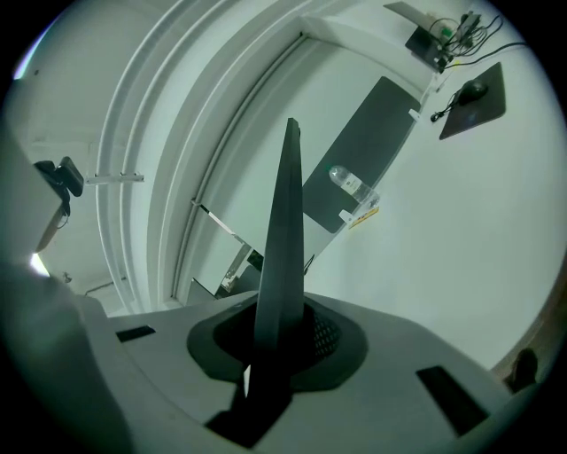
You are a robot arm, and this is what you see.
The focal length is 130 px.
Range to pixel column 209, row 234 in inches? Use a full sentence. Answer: Looking through the camera, pixel column 209, row 234 is about 46.1 in away.
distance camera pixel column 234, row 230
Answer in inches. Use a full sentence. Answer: Pixel column 234, row 230 sits 41.7 in from the camera.
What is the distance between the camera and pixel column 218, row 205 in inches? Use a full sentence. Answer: The camera sees pixel column 218, row 205 at a depth of 42.1 in.
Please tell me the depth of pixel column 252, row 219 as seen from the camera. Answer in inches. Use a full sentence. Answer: Pixel column 252, row 219 appears at a camera distance of 38.7 in.
